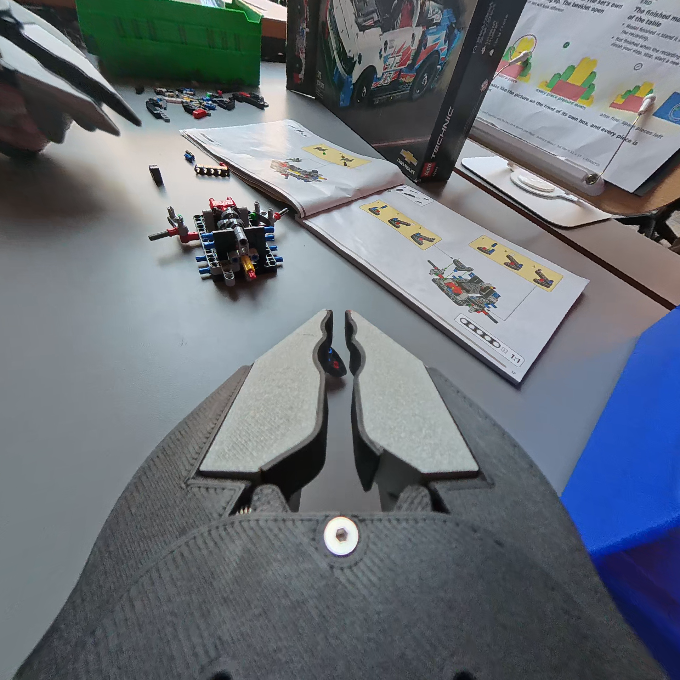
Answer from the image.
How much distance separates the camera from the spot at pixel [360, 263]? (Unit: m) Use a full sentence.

As far as I can tell, the spot at pixel [360, 263] is 0.278m from the camera.

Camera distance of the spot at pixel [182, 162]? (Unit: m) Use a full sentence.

As far as I can tell, the spot at pixel [182, 162] is 0.357m from the camera.

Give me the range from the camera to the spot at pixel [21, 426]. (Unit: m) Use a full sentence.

Seen from the camera, the spot at pixel [21, 426] lies at a depth of 0.154m.

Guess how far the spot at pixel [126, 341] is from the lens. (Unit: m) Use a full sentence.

From the lens, the spot at pixel [126, 341] is about 0.194m away.

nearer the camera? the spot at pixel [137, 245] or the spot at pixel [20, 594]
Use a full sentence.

Of the spot at pixel [137, 245] and the spot at pixel [20, 594], the shallower in depth is the spot at pixel [20, 594].

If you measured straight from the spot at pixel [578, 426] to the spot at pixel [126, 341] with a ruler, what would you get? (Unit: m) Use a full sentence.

The spot at pixel [578, 426] and the spot at pixel [126, 341] are 0.326m apart.

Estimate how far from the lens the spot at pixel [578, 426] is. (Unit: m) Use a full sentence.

The spot at pixel [578, 426] sits 0.208m from the camera.

